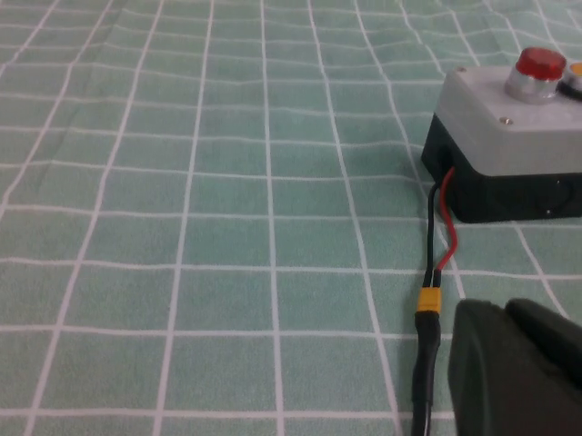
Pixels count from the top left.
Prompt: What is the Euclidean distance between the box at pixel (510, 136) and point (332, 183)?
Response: Around 105 mm.

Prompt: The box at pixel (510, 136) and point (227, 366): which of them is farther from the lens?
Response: The box at pixel (510, 136).

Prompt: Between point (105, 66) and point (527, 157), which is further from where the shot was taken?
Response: Point (105, 66).

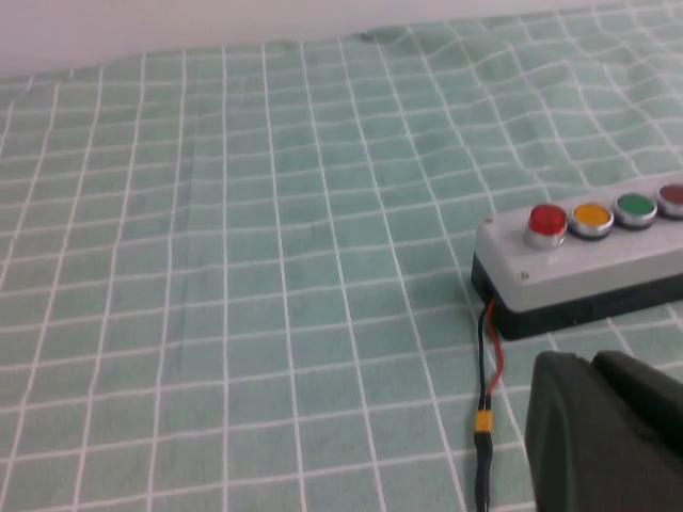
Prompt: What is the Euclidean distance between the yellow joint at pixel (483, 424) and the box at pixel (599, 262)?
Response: Around 131 mm.

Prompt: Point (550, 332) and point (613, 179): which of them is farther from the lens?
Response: Point (613, 179).

